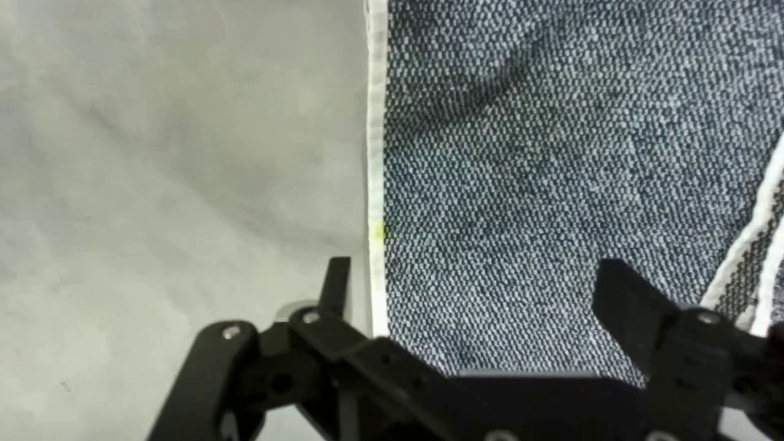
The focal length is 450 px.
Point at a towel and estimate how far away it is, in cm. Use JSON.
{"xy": [520, 183], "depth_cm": 23.4}
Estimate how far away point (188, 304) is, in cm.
27.1
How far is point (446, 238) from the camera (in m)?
0.244
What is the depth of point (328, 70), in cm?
22.6
